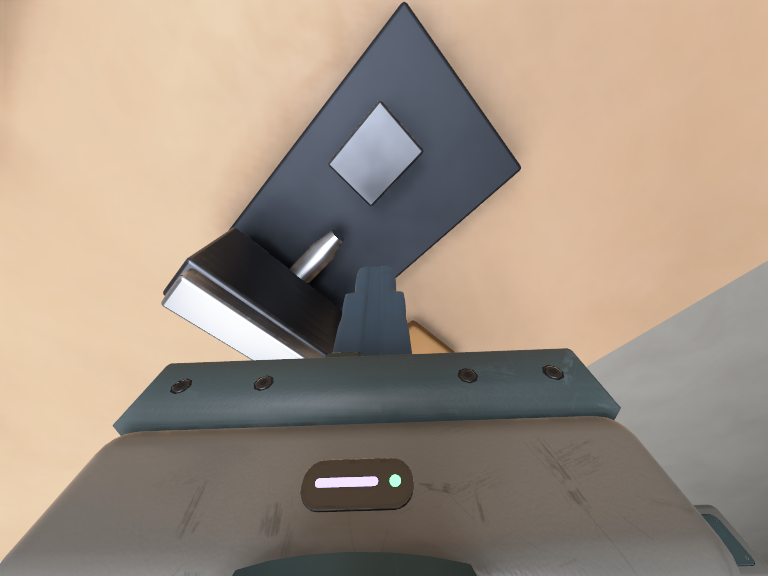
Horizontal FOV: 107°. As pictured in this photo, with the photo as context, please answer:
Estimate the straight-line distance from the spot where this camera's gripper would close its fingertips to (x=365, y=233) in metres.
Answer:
0.082

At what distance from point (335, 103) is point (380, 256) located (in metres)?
0.114

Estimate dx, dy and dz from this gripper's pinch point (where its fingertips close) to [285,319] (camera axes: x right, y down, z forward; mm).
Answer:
(-60, 24, 21)

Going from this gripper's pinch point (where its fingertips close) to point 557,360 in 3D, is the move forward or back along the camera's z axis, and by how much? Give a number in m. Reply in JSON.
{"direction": "back", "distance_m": 0.091}

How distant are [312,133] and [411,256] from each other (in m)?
0.118

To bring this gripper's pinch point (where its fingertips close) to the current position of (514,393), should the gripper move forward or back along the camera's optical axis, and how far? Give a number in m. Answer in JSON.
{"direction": "back", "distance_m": 0.099}

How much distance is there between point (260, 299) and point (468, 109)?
186 millimetres

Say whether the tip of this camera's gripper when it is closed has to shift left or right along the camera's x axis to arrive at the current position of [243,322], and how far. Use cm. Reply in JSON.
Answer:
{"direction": "left", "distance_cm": 7.9}

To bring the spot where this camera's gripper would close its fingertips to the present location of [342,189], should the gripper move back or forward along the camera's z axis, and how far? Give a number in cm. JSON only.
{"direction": "forward", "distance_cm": 5.3}

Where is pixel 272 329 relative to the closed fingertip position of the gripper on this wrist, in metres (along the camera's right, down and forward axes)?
(-0.065, 0.029, 0.012)

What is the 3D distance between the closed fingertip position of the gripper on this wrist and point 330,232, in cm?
7.7

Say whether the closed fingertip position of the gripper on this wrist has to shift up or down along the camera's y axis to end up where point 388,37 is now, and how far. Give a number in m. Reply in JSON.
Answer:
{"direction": "up", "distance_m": 0.149}

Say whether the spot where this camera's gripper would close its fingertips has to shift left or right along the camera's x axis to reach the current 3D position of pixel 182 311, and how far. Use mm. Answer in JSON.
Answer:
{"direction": "left", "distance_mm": 112}

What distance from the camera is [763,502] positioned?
2071 mm

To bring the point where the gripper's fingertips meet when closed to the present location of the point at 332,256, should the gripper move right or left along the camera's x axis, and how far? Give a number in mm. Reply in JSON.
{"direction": "left", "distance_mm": 37}

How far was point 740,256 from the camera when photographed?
269 mm

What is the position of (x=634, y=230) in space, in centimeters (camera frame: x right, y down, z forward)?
(22.6, -5.2, 25.6)

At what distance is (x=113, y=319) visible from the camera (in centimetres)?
30.2

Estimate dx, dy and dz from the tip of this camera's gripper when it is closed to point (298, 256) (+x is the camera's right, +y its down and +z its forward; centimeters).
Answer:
(-6.9, -2.3, 8.0)

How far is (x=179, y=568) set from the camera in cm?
4.1
